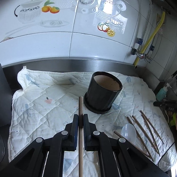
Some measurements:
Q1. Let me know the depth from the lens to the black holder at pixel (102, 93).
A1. 23.8 centimeters

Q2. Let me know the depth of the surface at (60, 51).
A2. 30.6 centimeters

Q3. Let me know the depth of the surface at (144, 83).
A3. 56.5 centimeters

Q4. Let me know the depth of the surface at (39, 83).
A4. 30.8 centimeters

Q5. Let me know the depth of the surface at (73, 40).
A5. 29.4 centimeters

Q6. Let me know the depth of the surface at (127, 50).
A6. 42.8 centimeters

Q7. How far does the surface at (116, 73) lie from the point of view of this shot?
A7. 47.0 centimeters

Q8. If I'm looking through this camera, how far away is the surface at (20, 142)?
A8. 13.9 centimeters

